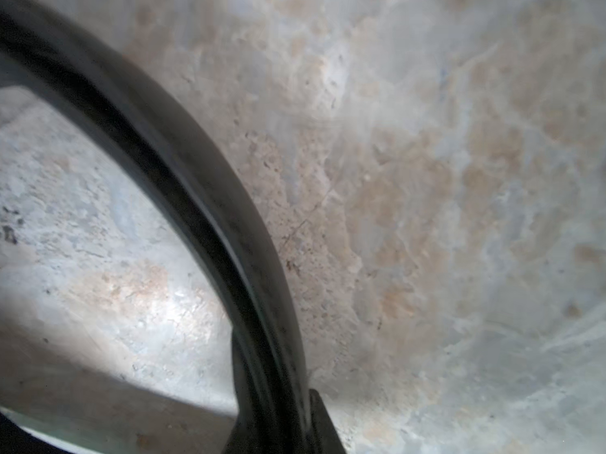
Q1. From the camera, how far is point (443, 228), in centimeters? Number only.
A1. 8.9

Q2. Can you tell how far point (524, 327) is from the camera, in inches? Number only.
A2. 3.9

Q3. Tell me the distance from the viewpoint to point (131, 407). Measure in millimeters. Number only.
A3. 97

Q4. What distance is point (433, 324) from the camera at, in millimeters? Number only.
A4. 96

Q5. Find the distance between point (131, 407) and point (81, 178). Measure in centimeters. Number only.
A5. 8.1

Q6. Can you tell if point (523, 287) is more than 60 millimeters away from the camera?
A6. yes

